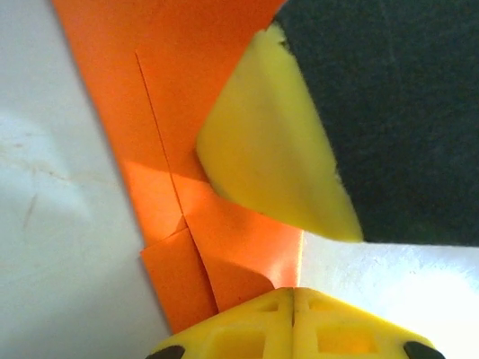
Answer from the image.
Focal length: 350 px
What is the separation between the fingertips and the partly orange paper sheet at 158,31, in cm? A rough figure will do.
7 cm.
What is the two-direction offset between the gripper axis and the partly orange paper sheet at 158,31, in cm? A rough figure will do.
3 cm left, then 7 cm up.
